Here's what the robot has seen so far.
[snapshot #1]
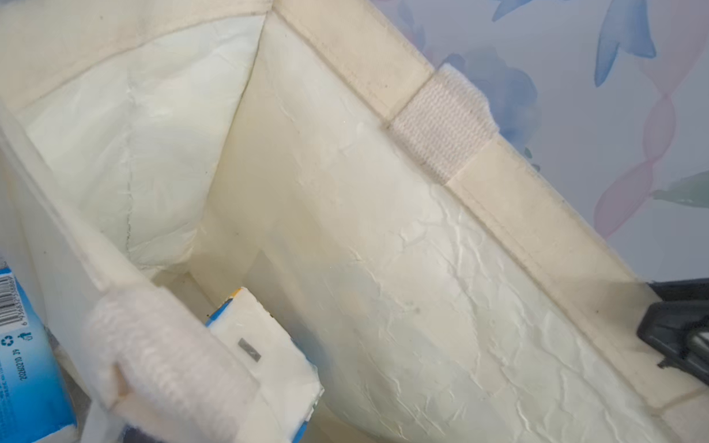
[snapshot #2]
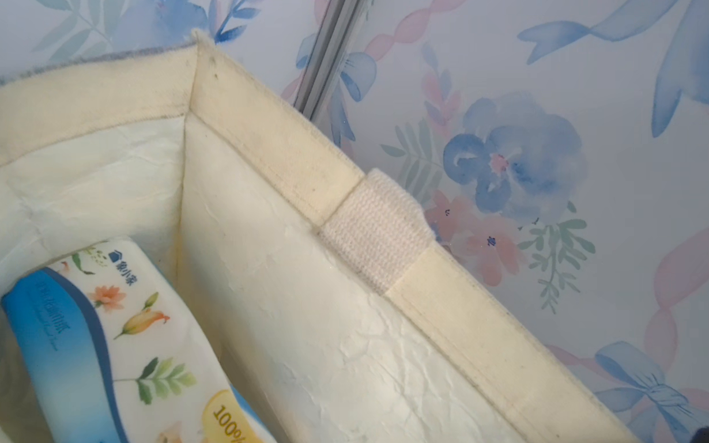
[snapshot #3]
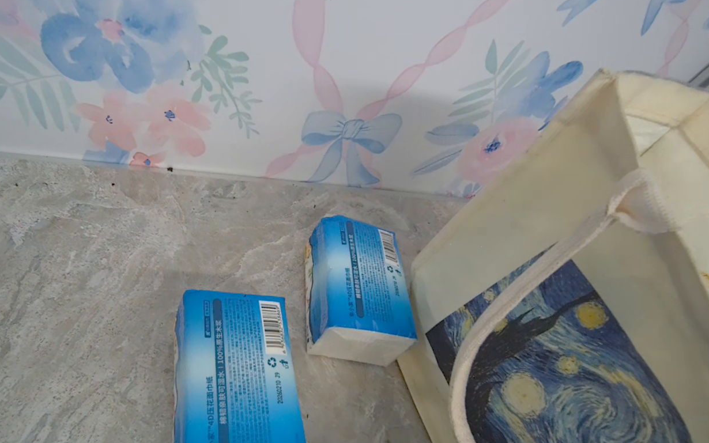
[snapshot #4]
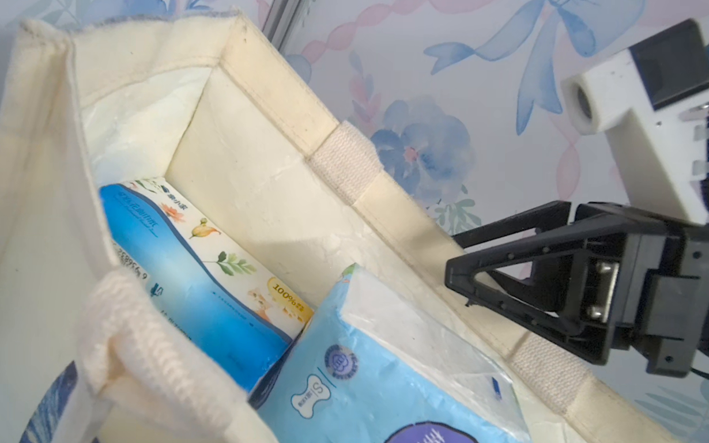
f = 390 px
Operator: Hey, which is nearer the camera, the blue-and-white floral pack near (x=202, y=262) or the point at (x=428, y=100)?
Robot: The blue-and-white floral pack near (x=202, y=262).
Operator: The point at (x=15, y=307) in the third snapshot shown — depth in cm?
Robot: 27.7 cm.
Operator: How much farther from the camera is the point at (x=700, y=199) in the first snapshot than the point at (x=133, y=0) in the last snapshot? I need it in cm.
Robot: 9.2 cm.
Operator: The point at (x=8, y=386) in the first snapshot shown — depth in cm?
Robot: 21.3 cm.
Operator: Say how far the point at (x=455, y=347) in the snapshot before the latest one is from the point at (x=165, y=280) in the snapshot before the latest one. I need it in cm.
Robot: 28.0 cm.
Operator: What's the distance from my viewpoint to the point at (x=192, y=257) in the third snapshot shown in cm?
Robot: 38.9 cm.
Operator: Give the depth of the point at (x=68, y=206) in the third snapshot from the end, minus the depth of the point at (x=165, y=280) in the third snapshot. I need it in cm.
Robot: -21.9 cm.
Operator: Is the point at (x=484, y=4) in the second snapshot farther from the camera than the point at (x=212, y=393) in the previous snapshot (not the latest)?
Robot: Yep.
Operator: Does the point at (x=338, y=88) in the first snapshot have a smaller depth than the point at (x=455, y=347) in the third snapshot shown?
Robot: Yep.
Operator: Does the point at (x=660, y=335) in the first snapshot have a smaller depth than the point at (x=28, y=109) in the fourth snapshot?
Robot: Nope.
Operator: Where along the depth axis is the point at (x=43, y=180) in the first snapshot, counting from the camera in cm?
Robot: 7.7 cm.
